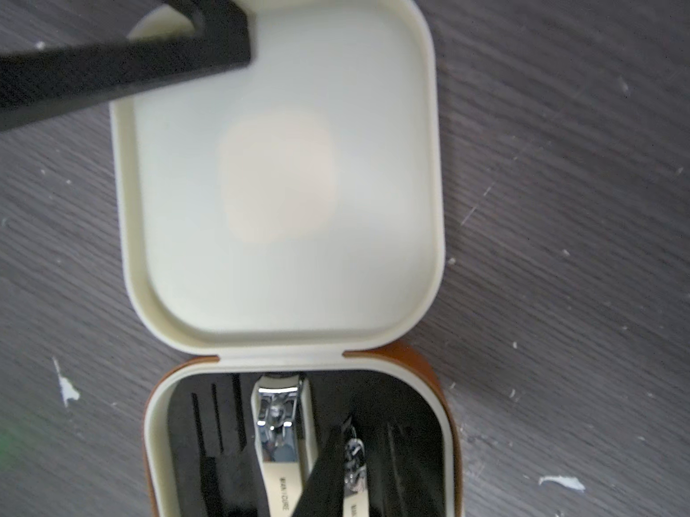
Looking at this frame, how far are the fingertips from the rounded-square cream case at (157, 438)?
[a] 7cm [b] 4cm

[a]

